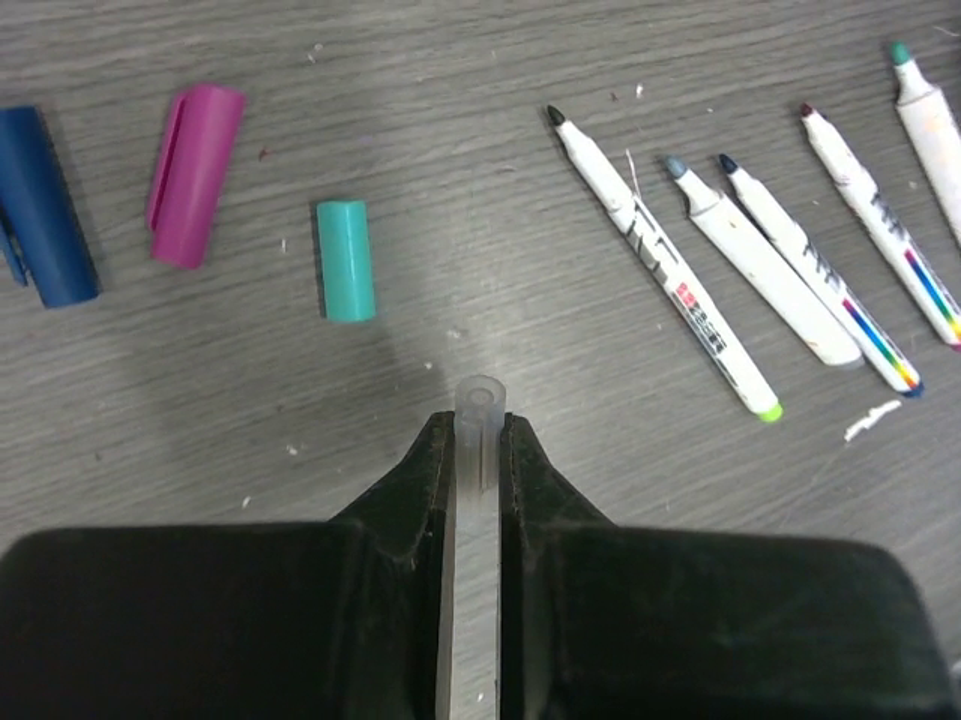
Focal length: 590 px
**Find the true width of the magenta cap at column 204, row 111. Answer in cm.**
1.5 cm.

**What length does the magenta cap at column 204, row 111 have? Answer in cm.**
4.1 cm.

**Work out how far the magenta cap at column 204, row 111 is from the camera's viewpoint. Answer in cm.**
13.0 cm.

